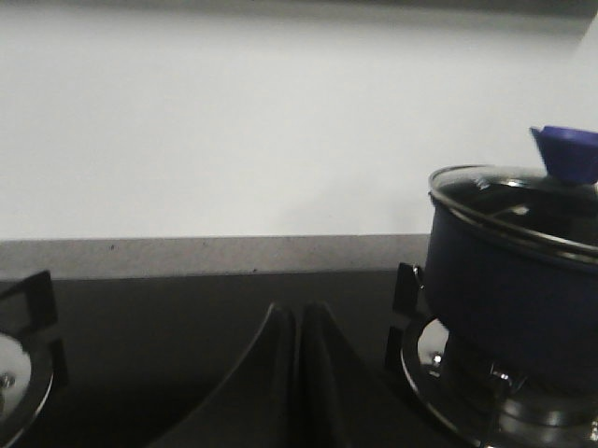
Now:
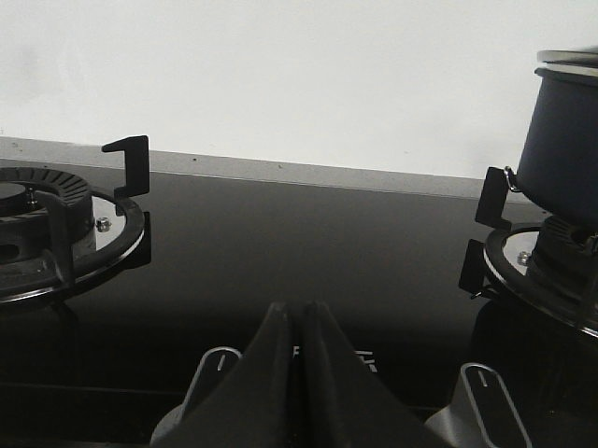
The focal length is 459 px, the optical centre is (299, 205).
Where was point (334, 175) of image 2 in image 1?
[260, 250]
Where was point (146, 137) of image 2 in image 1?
[46, 272]
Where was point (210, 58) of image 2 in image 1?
[120, 144]
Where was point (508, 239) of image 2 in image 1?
[423, 330]
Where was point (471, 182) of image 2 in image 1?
[393, 240]
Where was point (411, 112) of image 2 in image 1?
[331, 179]
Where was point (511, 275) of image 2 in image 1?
[424, 386]
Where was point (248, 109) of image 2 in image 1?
[165, 190]
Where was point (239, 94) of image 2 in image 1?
[155, 177]
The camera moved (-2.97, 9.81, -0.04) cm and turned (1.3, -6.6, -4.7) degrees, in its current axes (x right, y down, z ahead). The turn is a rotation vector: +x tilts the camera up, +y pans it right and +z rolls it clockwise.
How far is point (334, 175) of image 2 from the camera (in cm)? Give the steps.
Match in image 1: (260, 250)
Lens distortion: small
Without the rotation = (260, 250) rotated by (-1.3, 6.6, 4.7) degrees = (309, 259)
Parallax in y = 259 - 175 = 84 px
Pixels from centre = 259 - 205 = 54 px
Depth = (focal length * move down - pixels from centre * move ahead) / parallax = (459 * 9.81 - 54 * (-0.04)) / 84 = (4502.79 - (-2.16)) / 84 = 4504.95 / 84 = 53.6 cm
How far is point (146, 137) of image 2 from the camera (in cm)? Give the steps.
Match in image 1: (46, 272)
Lens distortion: small
Without the rotation = (46, 272) rotated by (-1.3, 6.6, 4.7) degrees = (106, 261)
Parallax in y = 261 - 137 = 124 px
Pixels from centre = 261 - 205 = 56 px
Depth = (focal length * move down - pixels from centre * move ahead) / parallax = (459 * 9.81 - 56 * (-0.04)) / 124 = (4502.79 - (-2.24)) / 124 = 4505.03 / 124 = 36.3 cm
